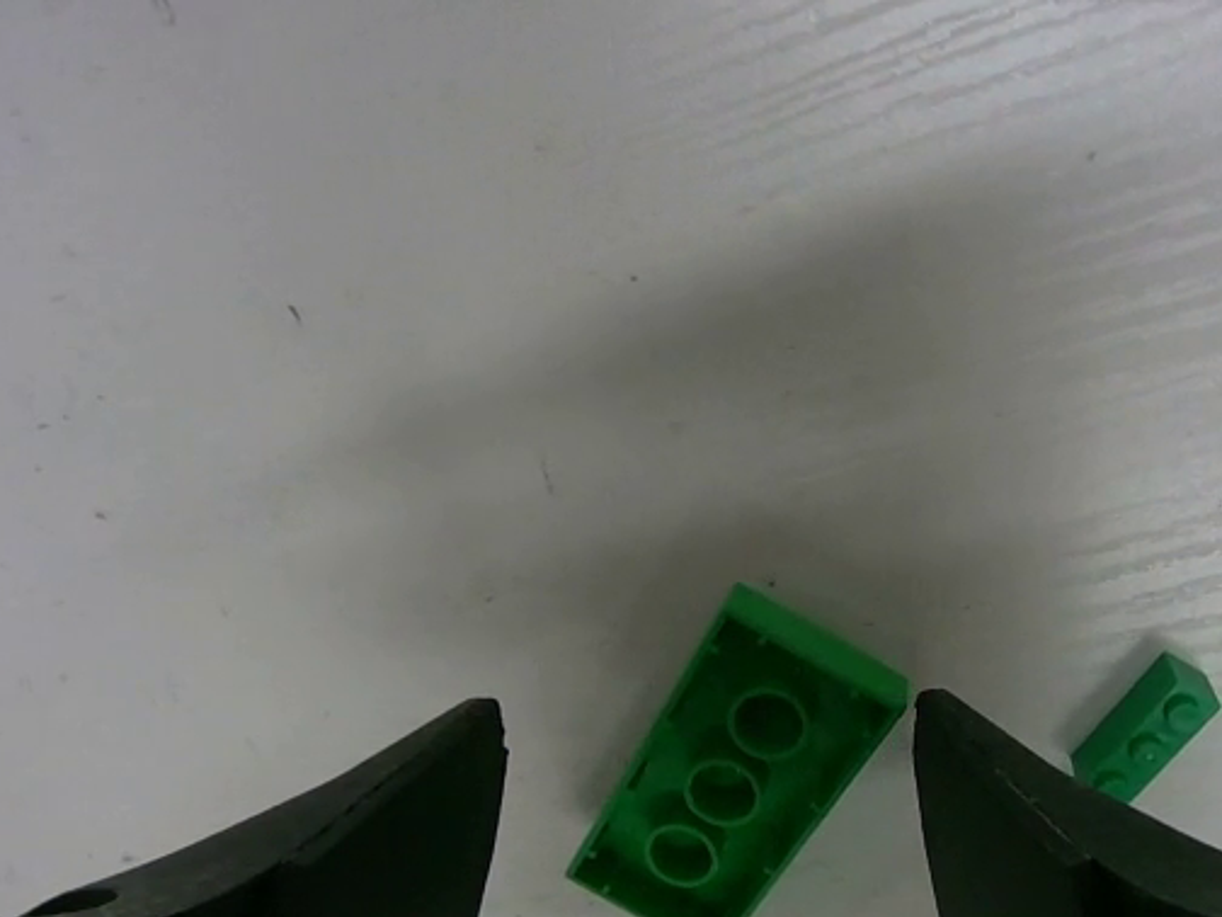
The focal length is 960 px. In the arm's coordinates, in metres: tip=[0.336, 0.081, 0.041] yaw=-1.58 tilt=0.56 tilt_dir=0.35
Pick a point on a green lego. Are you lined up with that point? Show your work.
Green lego: at (777, 714)
Going straight down, the gripper lands at: (713, 703)
Gap right in the image ≈ 0.010 m
Gap up in the image ≈ 0.000 m
Image right, in the arm's axes = (cos(yaw), sin(yaw)) = (cos(-1.58), sin(-1.58)) = (-0.009, -1.000)
Image up, in the arm's axes = (-sin(yaw), cos(yaw)) = (1.000, -0.009)
Move = gap right * image right + gap up * image up = 0.010 * (-0.009, -1.000) + 0.000 * (1.000, -0.009) = (0.000, -0.010) m
New position = tip + move = (0.336, 0.081) + (0.000, -0.010) = (0.336, 0.071) m
Distance to move = sqrt(0.000^2 + (-0.010)^2) = 0.010 m
Lined up (within 0.02 m)? 0.010 < 0.02, so yes
